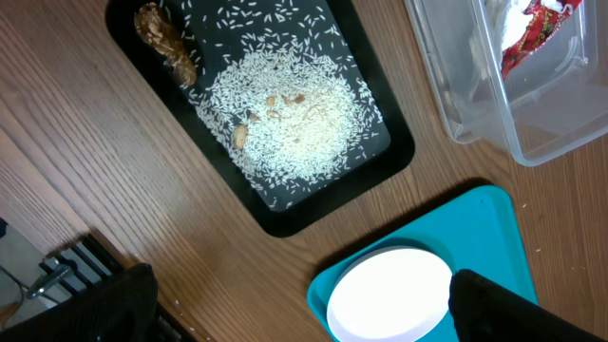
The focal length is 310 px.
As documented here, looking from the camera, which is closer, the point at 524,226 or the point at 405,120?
the point at 405,120

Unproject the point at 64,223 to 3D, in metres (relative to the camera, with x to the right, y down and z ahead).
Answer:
(-0.263, 0.056, 0.331)

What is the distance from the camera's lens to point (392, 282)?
441mm

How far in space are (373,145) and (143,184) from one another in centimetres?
25.8

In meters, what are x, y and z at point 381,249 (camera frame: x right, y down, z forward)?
(0.101, 0.103, 0.412)

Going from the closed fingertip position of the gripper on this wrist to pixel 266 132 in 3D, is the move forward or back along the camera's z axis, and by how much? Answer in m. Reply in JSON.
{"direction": "forward", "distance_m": 0.234}

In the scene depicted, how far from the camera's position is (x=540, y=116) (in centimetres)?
33.7

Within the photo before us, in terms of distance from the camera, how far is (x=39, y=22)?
0.261 meters

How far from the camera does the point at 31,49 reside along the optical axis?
0.268 m

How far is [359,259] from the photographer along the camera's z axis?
41.0cm

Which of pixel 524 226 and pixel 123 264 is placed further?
pixel 524 226

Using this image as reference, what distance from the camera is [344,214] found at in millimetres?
389

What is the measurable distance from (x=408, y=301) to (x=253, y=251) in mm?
250

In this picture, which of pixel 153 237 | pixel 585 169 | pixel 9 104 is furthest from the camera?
pixel 585 169

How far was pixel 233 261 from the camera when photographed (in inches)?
15.28

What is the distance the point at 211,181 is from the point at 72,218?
0.154 metres

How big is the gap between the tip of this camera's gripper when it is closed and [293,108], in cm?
24.9

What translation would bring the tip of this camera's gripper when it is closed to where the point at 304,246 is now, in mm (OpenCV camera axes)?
(-1, 62, 303)

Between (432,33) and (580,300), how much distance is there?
558 millimetres

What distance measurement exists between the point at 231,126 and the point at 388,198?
8.27 inches

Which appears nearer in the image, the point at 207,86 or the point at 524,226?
the point at 207,86

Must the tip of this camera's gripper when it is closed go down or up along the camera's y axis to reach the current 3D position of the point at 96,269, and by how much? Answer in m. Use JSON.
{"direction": "down", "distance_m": 0.075}

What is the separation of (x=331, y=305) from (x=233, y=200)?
196mm

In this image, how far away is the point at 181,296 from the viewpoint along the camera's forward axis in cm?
39.5

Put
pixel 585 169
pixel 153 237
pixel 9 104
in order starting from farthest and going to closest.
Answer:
1. pixel 585 169
2. pixel 153 237
3. pixel 9 104

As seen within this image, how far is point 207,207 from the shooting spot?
1.161 ft

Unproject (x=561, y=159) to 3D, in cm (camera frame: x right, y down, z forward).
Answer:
(34.7, -1.8, 41.3)
